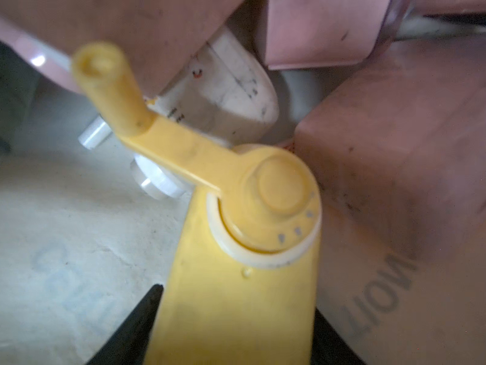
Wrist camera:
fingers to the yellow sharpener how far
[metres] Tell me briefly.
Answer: Distance from the claw tips to the yellow sharpener is estimated at 0.059 m.
